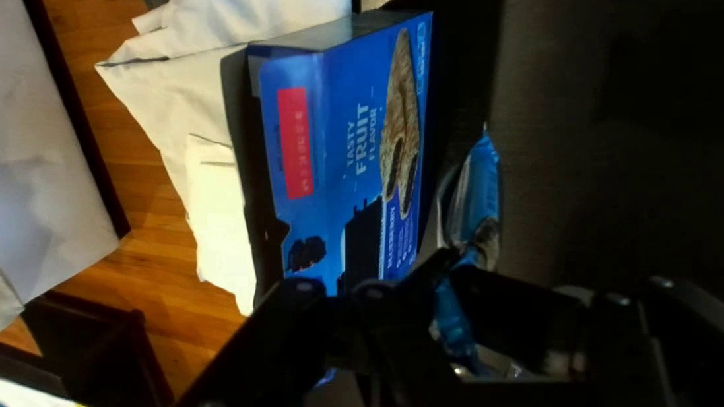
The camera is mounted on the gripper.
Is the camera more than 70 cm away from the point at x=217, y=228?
No.
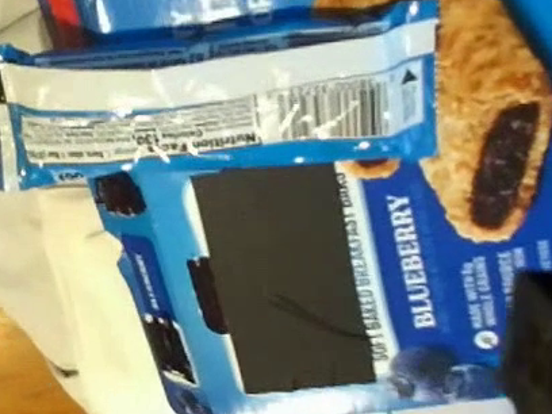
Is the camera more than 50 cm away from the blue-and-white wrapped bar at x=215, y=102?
No.
